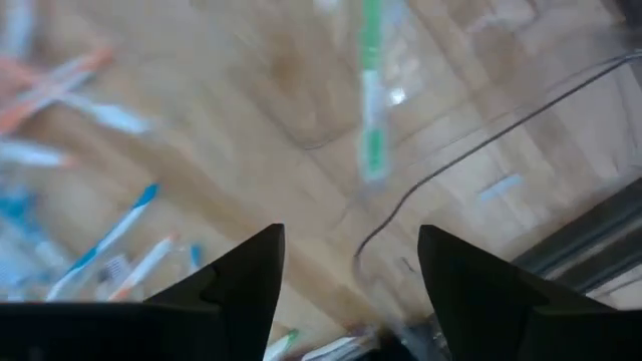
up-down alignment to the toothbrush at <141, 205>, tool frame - 6 cm down.
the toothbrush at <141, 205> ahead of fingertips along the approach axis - 16 cm.
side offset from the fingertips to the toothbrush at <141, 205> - 17 cm left.
